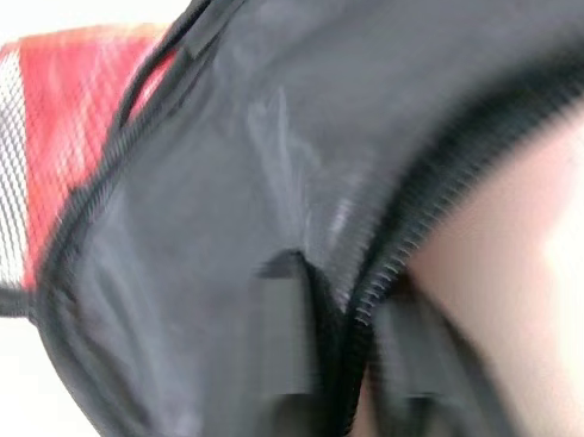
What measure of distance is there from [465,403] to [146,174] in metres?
0.12

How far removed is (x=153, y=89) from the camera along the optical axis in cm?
16.2

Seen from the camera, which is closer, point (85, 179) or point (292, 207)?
point (292, 207)

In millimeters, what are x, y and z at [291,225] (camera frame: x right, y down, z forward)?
(0, 1, 98)

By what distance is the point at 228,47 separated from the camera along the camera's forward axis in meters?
0.15

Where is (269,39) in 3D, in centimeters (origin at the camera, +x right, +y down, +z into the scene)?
(-0.7, -5.4, 14.2)

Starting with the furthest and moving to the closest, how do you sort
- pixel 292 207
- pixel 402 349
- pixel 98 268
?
pixel 98 268 → pixel 292 207 → pixel 402 349

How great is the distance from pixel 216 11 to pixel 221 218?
7.9 cm

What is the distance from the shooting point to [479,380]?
0.06 m

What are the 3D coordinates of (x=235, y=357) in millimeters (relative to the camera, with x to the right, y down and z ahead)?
(-8, 19, 63)

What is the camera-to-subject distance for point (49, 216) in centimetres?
17.1

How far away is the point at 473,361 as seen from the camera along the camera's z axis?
0.07 m

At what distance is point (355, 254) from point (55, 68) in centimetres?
16.5

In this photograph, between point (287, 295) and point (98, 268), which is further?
point (98, 268)

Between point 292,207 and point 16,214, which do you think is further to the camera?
point 16,214

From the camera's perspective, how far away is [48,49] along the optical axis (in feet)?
0.61

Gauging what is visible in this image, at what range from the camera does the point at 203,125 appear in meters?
0.15

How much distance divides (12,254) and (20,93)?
67 mm

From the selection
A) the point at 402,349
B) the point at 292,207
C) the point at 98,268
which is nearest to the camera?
the point at 402,349

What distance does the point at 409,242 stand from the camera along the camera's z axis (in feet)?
0.24

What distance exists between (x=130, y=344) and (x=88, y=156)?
0.08 metres

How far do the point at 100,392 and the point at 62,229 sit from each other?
65 millimetres

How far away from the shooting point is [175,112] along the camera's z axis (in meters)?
0.16
